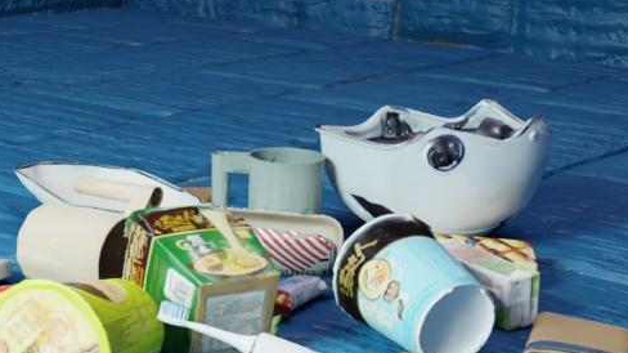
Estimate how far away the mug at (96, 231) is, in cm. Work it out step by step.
Opposite edges: (22, 272), (161, 189)
Real size ≈ 15.7 cm
Size in the image = sqrt((161 - 22)^2 + (272 - 189)^2) = 162 px
Focal length ≈ 1180 px
Depth = focal length * real size / size in the image = 1180 * 15.7 / 162 = 114.4 cm
